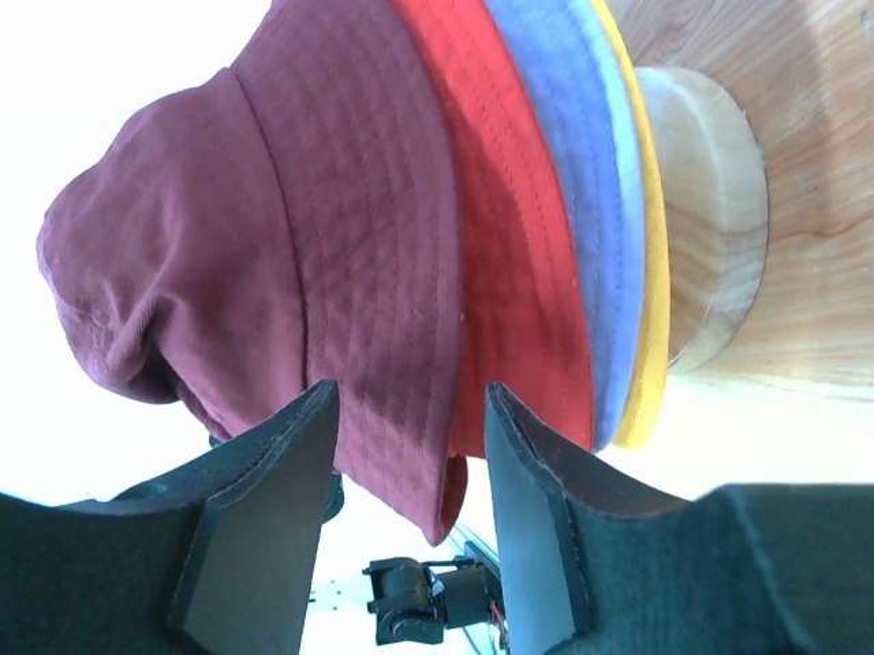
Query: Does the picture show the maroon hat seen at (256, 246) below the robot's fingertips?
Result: no
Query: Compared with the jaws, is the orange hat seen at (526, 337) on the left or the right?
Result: right
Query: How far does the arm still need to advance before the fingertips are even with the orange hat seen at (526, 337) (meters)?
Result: roughly 0.021 meters
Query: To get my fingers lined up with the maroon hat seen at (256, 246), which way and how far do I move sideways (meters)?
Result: left: 0.049 meters
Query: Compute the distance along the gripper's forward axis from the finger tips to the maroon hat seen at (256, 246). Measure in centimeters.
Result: roughly 4.3 centimeters
